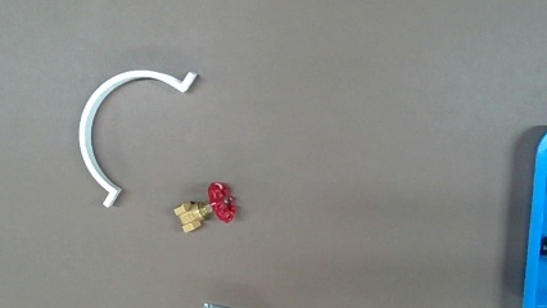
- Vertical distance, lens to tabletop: 63.6 cm
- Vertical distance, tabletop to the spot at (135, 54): 0.0 cm
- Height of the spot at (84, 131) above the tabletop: 2.0 cm
